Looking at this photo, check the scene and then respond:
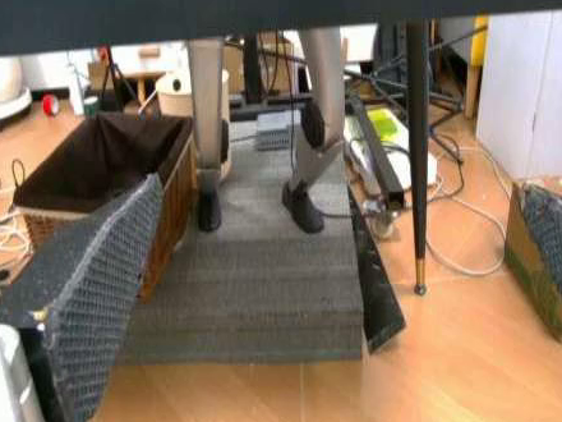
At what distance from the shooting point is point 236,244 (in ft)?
3.776

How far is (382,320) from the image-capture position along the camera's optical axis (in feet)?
3.237

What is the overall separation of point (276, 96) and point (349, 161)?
19.01 inches

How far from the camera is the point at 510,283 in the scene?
111.0 cm

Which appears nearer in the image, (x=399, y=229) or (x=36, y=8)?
(x=36, y=8)

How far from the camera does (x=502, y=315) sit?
1036 millimetres

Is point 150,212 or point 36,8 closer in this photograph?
point 150,212

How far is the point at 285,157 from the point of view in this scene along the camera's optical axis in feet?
4.887

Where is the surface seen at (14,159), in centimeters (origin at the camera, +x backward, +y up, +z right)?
(-194.4, 18.2, -123.9)

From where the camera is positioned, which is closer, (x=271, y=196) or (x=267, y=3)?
(x=267, y=3)

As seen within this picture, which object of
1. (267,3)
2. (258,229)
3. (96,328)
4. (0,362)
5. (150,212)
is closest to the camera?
(0,362)

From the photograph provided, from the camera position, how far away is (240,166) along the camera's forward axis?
1.464 m

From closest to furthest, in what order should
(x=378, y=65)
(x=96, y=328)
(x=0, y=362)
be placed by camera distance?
(x=0, y=362) → (x=96, y=328) → (x=378, y=65)

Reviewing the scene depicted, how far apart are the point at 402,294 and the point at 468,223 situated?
36.3 centimetres

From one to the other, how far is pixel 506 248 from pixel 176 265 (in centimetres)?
92.6

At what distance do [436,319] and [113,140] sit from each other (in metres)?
0.998

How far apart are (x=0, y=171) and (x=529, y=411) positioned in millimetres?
2094

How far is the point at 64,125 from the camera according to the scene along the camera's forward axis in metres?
2.221

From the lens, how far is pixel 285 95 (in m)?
1.955

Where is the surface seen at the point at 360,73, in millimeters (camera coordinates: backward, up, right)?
(-2126, 540, 419)

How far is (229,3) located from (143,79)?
2.196 metres

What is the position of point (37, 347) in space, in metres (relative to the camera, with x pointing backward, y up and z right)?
(-0.073, -0.018, -0.042)

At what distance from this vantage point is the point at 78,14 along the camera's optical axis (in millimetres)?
180
